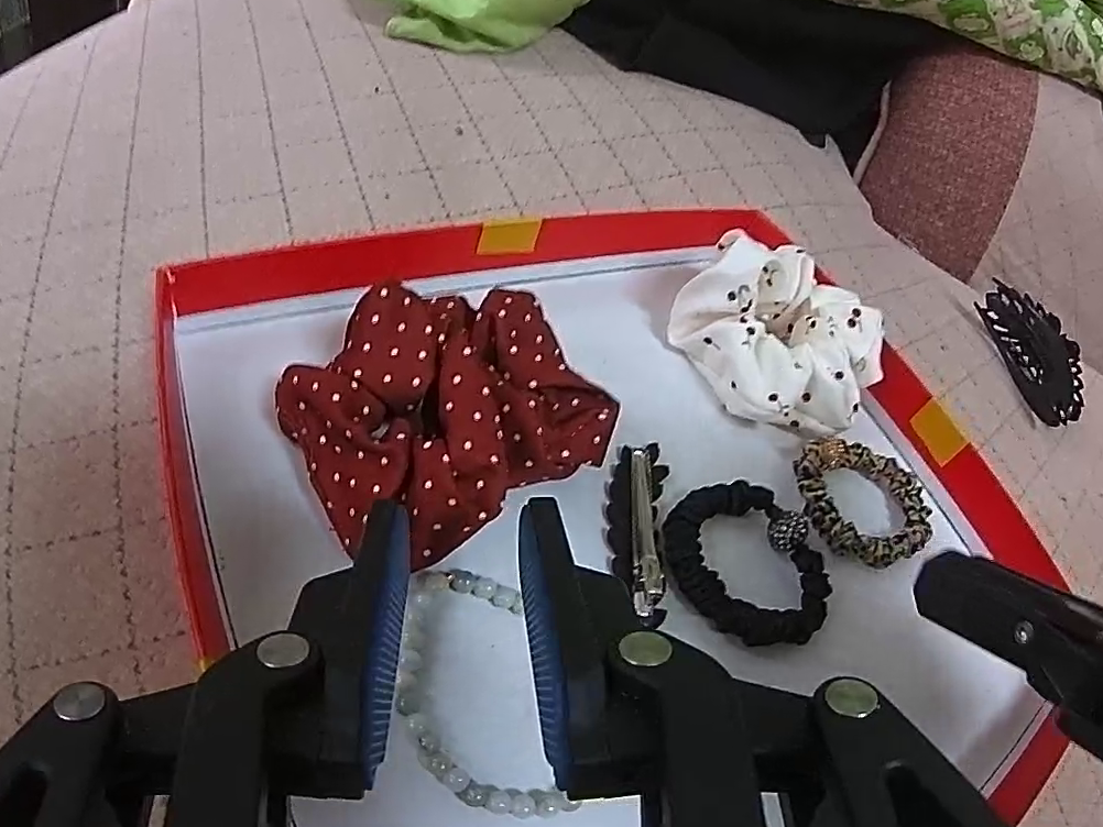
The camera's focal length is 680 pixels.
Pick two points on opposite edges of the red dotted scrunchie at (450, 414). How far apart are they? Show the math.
Real size: about 8.2 cm
Edge pixels: (310, 482), (553, 333)
Size in pixels = sqrt((553 - 310)^2 + (482 - 333)^2) = 285 px
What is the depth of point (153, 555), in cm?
16.4
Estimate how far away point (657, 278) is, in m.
0.28
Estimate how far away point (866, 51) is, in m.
0.41
